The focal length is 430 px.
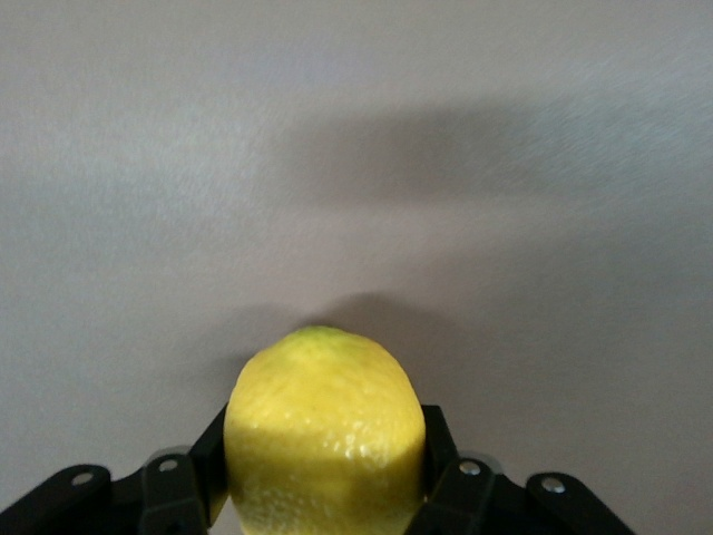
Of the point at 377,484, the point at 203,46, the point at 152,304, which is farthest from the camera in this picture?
the point at 152,304

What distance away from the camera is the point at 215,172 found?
0.152 m

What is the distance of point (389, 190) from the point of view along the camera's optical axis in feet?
0.502

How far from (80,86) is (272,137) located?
66 millimetres

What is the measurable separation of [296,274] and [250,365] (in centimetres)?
4.0

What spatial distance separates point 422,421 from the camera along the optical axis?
0.425 feet

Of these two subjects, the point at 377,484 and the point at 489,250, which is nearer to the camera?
the point at 377,484

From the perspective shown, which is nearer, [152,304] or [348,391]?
[348,391]

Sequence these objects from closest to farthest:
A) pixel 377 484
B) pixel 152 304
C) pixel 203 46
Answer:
pixel 377 484 < pixel 203 46 < pixel 152 304

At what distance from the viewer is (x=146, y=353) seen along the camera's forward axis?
0.554 feet

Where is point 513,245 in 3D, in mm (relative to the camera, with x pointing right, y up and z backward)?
(56, 10, -158)

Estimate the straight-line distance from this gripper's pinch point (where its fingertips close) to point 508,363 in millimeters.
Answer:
74

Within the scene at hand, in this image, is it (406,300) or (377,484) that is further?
(406,300)

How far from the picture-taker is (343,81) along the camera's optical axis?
14.4cm

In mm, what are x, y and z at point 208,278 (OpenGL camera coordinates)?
(-56, -2, -161)

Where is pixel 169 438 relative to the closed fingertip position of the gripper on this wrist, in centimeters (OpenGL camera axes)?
(-6.9, -0.7, -1.4)

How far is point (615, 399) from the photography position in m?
0.173

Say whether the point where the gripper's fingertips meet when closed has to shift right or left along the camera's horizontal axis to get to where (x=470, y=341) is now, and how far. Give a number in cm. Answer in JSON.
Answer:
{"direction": "right", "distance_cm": 5.3}

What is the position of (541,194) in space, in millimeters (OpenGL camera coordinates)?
(65, 28, -153)

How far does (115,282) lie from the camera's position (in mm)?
162

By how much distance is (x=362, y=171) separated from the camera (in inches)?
5.96

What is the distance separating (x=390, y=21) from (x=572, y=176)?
82mm

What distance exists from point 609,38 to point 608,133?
30 mm

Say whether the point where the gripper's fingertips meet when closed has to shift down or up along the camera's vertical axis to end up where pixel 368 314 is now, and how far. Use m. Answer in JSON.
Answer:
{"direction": "up", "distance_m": 0.046}

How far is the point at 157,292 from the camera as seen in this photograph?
163 mm

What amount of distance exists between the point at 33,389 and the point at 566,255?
0.215 meters

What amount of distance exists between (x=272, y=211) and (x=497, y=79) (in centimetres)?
8.9
